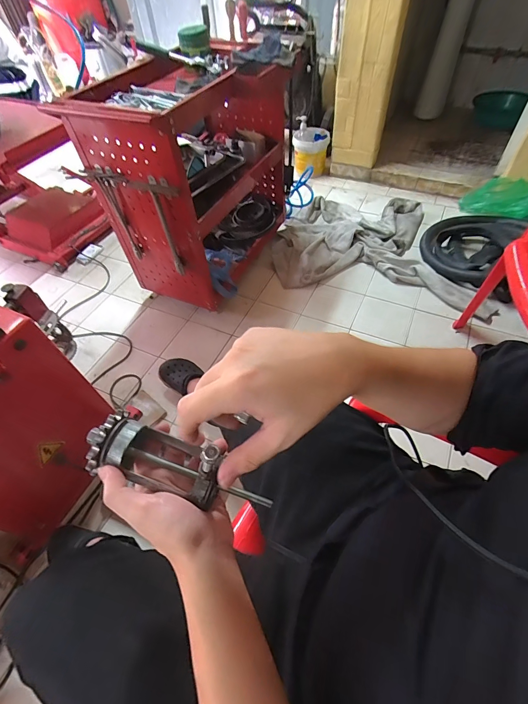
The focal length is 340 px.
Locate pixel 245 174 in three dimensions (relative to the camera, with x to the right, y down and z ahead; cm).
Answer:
(-8.1, -75.9, 144.3)

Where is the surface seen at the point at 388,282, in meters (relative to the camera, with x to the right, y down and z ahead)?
(0.537, -0.302, 1.453)

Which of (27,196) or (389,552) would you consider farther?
(27,196)

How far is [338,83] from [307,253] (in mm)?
1053

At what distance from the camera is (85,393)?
88.9 centimetres

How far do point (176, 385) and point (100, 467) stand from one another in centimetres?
81.8

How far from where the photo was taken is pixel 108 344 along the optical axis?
1.338 meters

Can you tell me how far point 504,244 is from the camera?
1488 millimetres

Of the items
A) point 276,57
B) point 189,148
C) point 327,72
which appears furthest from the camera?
point 327,72

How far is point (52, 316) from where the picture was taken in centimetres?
126.1

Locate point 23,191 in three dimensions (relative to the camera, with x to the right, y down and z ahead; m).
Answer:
(-1.487, -0.995, 2.088)

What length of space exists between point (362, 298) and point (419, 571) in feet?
4.096

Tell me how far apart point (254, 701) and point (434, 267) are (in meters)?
1.560

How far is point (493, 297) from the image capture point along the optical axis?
1.312 metres

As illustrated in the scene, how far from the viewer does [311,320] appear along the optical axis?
4.436 feet

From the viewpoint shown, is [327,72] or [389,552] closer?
[389,552]

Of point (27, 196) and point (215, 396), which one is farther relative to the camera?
point (27, 196)

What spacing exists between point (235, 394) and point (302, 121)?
2.308 m

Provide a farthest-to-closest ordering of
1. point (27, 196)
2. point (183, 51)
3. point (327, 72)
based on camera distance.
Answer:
point (27, 196)
point (327, 72)
point (183, 51)

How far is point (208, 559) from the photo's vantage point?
25.5 cm

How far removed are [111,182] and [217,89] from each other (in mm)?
405

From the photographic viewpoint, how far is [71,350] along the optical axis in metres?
1.346

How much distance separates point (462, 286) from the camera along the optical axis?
1.395 metres
